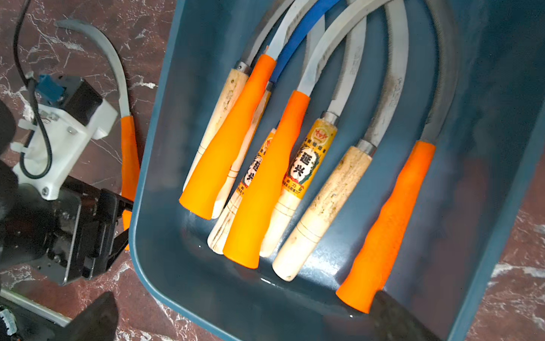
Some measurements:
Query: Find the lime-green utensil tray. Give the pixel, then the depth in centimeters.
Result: I can't see the lime-green utensil tray here.
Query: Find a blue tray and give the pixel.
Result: (x=512, y=73)
